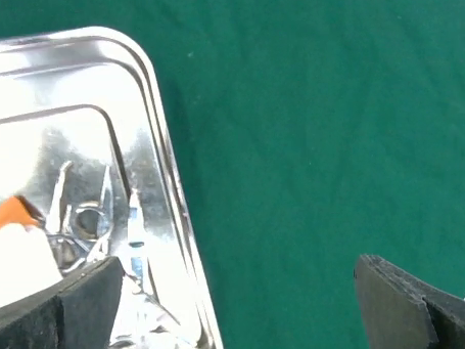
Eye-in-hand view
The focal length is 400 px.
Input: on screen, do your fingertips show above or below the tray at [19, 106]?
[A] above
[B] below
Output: B
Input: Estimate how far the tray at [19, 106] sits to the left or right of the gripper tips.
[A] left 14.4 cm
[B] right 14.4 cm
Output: A
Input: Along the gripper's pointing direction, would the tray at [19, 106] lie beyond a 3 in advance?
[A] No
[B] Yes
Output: B
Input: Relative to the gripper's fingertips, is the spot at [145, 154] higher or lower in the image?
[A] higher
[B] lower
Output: A
